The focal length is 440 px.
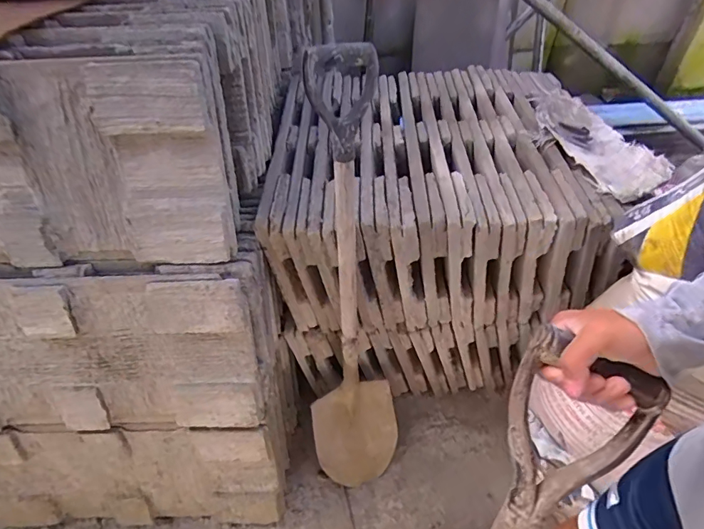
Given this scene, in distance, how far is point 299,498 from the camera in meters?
1.149

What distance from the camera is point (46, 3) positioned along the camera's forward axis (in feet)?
2.781

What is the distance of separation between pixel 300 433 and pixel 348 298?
581mm

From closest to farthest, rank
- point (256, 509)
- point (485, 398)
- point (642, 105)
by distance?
point (256, 509) < point (485, 398) < point (642, 105)

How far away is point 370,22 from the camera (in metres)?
2.208

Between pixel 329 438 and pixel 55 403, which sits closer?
pixel 55 403

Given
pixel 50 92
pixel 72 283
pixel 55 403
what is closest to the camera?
pixel 50 92

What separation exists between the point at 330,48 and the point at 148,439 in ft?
2.925

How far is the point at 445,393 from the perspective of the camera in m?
1.322

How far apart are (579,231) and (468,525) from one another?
76.1 centimetres

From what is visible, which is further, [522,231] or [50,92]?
[522,231]

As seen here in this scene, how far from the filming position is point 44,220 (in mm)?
791

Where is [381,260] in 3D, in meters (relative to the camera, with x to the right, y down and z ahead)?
(0.062, -0.008, 0.931)

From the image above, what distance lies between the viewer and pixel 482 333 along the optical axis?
3.663 feet

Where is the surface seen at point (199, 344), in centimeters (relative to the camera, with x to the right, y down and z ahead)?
(-30.3, 16.0, 86.4)

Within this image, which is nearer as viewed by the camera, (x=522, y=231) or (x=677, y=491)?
(x=677, y=491)

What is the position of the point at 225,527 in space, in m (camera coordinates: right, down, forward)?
(-0.320, 0.665, 1.100)

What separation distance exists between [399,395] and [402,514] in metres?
0.314

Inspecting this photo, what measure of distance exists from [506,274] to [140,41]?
83.7 centimetres

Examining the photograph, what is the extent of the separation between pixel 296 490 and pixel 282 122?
0.987 metres

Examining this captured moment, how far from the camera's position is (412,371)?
1252mm

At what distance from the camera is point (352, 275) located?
87.5cm

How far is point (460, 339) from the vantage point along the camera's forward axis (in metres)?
1.141
